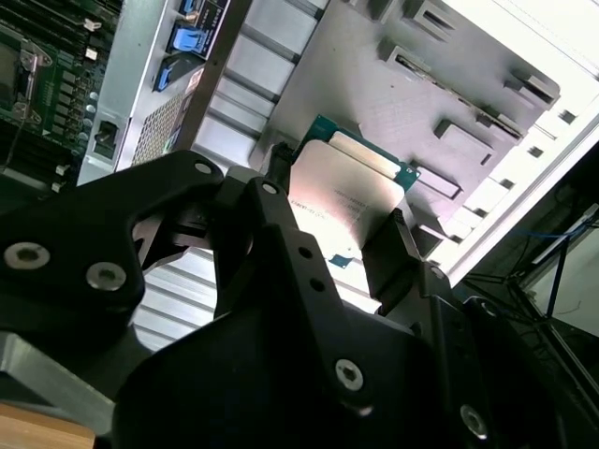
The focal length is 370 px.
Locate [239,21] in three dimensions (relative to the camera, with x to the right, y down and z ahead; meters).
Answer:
(-0.047, -0.160, 0.293)

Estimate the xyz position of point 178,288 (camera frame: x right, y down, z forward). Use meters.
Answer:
(-0.150, 0.082, 0.460)

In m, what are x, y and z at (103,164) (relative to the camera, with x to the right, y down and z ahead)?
(-0.103, -0.031, 0.194)

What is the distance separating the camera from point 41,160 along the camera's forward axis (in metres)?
0.349

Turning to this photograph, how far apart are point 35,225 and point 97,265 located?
0.047 ft

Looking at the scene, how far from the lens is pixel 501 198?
0.391 metres

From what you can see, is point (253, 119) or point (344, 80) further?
point (253, 119)

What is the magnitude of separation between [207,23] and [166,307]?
0.340 meters

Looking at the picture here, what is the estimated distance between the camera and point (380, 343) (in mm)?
82

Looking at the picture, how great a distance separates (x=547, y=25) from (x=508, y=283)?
1.228 meters

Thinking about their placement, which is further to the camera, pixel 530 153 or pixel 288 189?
pixel 530 153

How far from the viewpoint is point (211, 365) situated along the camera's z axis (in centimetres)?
6.2

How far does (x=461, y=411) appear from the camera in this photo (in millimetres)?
68

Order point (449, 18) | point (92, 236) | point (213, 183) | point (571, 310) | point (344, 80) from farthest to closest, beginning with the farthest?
1. point (571, 310)
2. point (344, 80)
3. point (449, 18)
4. point (213, 183)
5. point (92, 236)

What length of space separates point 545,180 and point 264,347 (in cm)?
41.0

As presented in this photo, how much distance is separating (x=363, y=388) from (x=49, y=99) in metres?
0.371

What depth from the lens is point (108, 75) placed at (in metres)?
0.170

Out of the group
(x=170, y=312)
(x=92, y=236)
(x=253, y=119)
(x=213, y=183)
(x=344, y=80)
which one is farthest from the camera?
(x=170, y=312)

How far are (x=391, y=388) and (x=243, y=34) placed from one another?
31.4 centimetres

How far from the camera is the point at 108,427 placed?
0.059 metres

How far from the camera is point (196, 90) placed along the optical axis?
1.046 ft

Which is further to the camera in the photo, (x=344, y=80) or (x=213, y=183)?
(x=344, y=80)

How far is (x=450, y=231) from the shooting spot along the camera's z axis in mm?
414
